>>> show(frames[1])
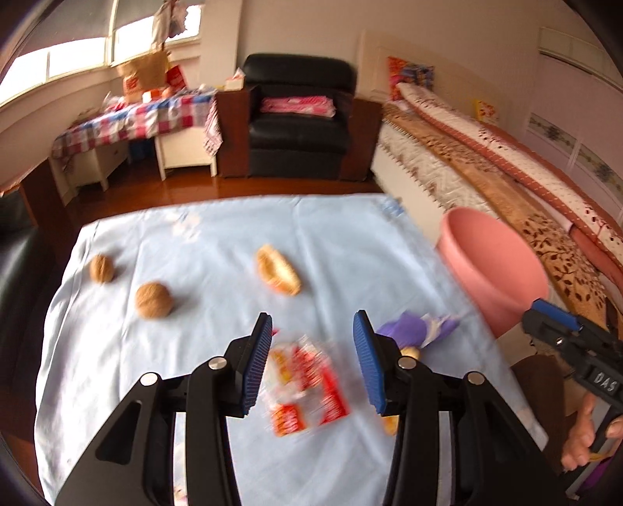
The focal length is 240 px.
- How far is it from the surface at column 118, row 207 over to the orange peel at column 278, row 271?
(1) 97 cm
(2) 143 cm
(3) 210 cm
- 2
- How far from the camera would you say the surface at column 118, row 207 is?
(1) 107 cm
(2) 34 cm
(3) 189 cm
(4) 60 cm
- 1
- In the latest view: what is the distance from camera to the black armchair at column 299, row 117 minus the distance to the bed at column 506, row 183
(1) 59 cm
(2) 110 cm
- 1
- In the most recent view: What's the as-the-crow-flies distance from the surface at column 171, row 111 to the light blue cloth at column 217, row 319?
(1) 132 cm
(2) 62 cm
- 1
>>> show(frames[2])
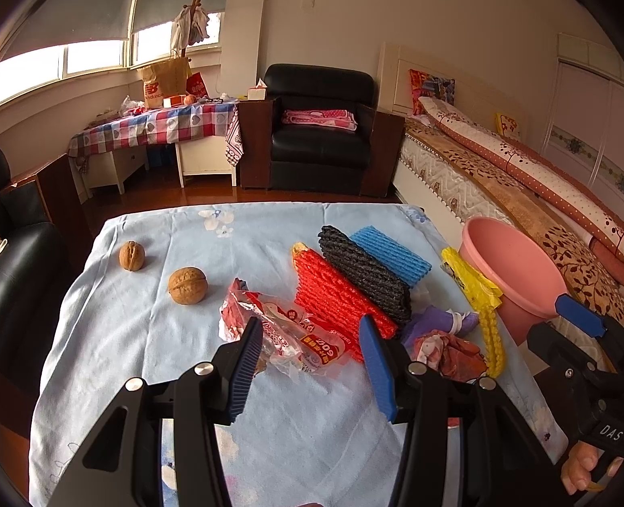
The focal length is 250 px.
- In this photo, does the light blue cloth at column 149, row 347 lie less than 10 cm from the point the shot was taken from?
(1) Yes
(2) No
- 2
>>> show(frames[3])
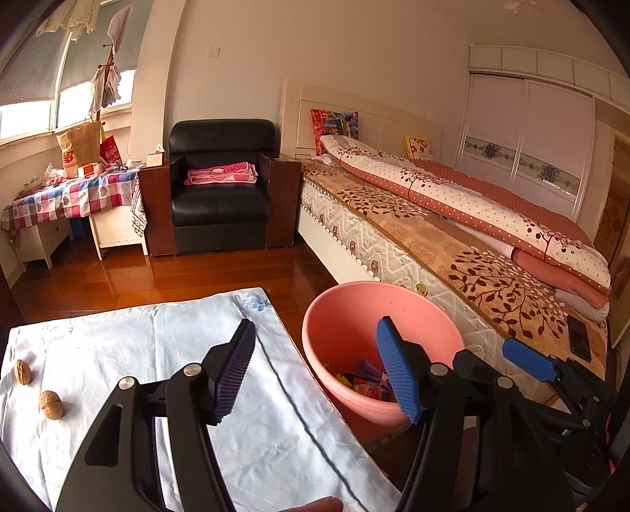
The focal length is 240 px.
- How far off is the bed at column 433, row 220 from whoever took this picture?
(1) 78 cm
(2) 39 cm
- 1
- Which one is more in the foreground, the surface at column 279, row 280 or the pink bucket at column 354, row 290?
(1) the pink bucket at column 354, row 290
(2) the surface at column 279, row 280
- 1
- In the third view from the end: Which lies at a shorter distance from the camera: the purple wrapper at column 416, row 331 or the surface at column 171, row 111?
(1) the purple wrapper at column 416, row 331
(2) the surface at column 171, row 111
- 1
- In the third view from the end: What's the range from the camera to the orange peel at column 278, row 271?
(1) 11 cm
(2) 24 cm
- 2
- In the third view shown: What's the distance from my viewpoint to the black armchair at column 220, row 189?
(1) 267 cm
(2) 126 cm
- 2
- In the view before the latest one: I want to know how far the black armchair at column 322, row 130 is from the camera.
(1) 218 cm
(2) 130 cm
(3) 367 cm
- 2
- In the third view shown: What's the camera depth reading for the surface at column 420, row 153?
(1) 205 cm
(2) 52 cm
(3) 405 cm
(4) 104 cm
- 1
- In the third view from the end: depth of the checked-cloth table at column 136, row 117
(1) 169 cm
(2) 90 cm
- 2
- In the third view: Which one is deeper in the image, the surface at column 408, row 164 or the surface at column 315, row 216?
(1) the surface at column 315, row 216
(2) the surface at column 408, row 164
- 2
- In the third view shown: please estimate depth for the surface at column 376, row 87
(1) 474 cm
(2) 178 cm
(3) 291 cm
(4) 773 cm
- 2
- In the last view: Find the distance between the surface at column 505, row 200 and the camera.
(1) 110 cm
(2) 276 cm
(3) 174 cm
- 1
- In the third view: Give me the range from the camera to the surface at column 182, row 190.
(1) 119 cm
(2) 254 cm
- 1
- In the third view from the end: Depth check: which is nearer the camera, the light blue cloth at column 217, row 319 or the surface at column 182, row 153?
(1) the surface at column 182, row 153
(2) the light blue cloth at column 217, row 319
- 2
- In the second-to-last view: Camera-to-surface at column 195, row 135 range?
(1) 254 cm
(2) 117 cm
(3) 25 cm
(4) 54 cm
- 2
